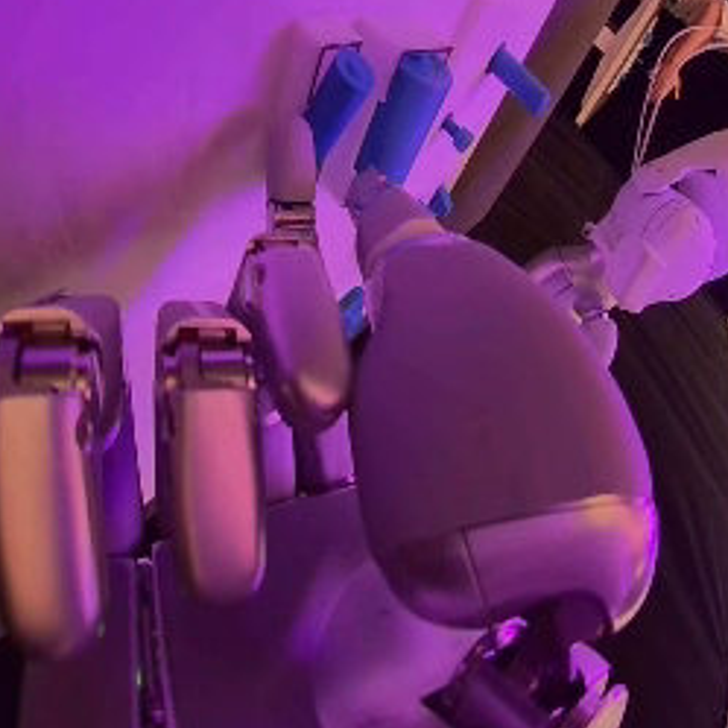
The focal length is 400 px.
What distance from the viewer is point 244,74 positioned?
9.7 cm

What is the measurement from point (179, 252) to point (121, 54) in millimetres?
72

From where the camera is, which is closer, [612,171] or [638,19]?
[638,19]

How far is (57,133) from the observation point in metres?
0.066

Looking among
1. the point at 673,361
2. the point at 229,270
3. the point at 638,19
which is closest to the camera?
the point at 229,270

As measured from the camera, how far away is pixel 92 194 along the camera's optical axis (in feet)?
0.281

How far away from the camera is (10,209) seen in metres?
0.068

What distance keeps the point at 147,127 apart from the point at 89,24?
31 mm

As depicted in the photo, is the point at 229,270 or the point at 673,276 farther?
the point at 673,276

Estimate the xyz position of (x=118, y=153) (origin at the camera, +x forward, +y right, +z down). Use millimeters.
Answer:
(84, -65, -41)

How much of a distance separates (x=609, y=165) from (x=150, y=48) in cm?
221.9

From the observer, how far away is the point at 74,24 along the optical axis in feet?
0.174

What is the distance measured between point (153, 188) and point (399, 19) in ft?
0.348

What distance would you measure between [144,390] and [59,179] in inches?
4.56

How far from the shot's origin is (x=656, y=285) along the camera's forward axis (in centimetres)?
30.1

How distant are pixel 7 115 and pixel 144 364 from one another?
0.120 meters

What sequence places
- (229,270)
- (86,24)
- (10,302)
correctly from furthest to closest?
(229,270) → (10,302) → (86,24)

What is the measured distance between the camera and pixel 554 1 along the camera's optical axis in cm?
23.6

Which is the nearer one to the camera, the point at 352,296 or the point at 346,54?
the point at 346,54

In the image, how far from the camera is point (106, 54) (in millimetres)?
63

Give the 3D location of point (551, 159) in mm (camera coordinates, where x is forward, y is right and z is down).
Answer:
(1736, 960, -790)

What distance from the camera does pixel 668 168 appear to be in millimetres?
293

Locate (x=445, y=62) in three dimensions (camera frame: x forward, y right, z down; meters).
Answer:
(0.134, 0.034, -0.095)
